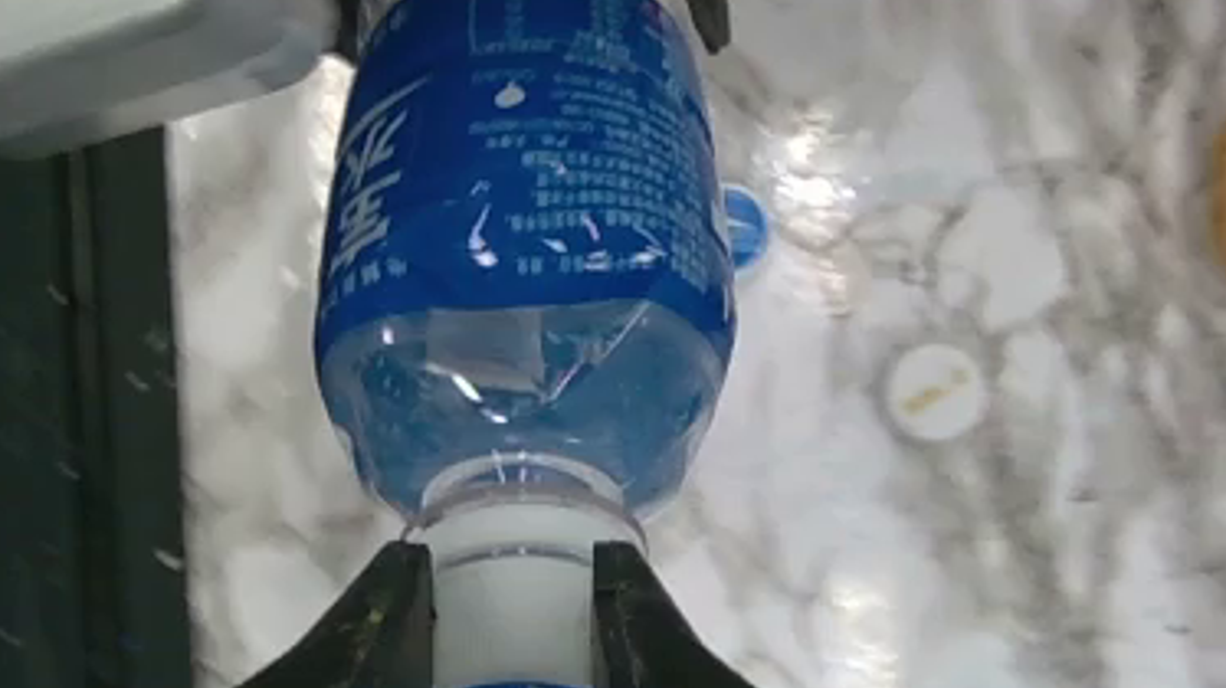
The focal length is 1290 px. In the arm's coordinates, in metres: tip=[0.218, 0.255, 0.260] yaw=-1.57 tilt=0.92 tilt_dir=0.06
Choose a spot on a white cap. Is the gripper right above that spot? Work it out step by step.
White cap: pixel (509, 558)
Going straight down, the gripper lands at: (513, 573)
Gap right in the image ≈ 0.000 m
Gap up in the image ≈ 0.002 m
Image right, in the arm's axes = (cos(yaw), sin(yaw)) = (cos(-1.57), sin(-1.57)) = (0.001, -1.000)
Image up, in the arm's axes = (-sin(yaw), cos(yaw)) = (1.000, 0.001)
Move = gap right · image right + gap up · image up = 0.000 · (0.001, -1.000) + 0.002 · (1.000, 0.001) = (0.002, 0.000) m
Target = tip + move = (0.218, 0.255) + (0.002, 0.000) = (0.220, 0.255) m
Distance to move = √(0.002² + 0.000²) = 0.002 m
Lined up (within 0.02 m)? 0.002 < 0.02, so yes
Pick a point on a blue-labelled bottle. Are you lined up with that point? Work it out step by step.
Blue-labelled bottle: pixel (526, 283)
Going straight down, the gripper lands at: (513, 573)
Gap right in the image ≈ 0.000 m
Gap up in the image ≈ 0.036 m
Image right, in the arm's axes = (cos(yaw), sin(yaw)) = (cos(-1.57), sin(-1.57)) = (0.001, -1.000)
Image up, in the arm's axes = (-sin(yaw), cos(yaw)) = (1.000, 0.001)
Move = gap right · image right + gap up · image up = 0.000 · (0.001, -1.000) + 0.036 · (1.000, 0.001) = (0.036, 0.000) m
Target = tip + move = (0.218, 0.255) + (0.036, 0.000) = (0.254, 0.255) m
Distance to move = √(0.036² + 0.000²) = 0.036 m
Lined up (within 0.02 m)? 0.036 ≥ 0.02, so no
